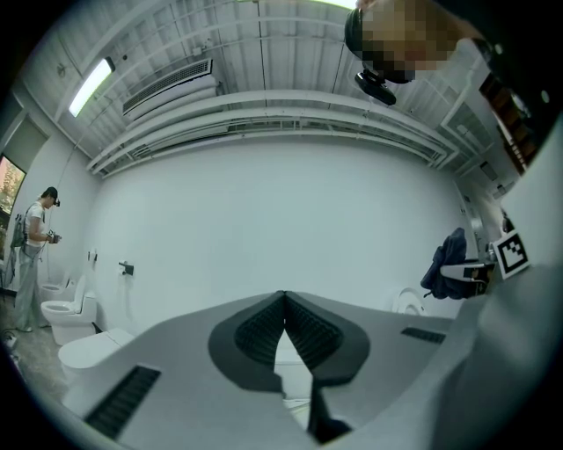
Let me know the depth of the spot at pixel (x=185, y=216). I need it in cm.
Close to 100.8 centimetres.
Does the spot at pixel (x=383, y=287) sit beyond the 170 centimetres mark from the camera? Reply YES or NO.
NO
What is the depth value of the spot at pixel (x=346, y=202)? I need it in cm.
Roughly 103.2 centimetres.
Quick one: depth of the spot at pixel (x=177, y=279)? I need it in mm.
About 832 millimetres.
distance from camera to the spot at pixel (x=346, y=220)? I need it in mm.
The camera is 978 millimetres from the spot at pixel (x=346, y=220).
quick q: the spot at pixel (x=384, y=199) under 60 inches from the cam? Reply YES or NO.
YES
